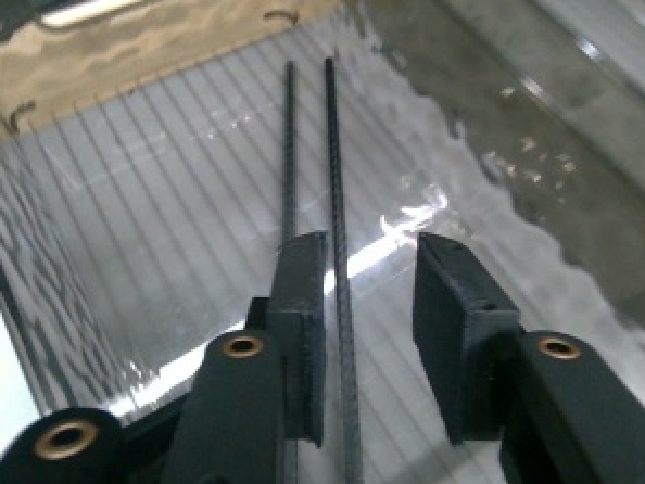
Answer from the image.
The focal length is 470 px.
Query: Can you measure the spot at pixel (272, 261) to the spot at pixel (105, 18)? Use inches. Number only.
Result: 5.2
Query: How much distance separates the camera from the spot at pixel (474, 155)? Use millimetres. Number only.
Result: 180
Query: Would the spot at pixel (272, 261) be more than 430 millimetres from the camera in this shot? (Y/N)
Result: N
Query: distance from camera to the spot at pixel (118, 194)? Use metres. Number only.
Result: 0.205
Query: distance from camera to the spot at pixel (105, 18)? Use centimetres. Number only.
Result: 21.0
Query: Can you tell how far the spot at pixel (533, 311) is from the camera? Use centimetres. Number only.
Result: 19.1
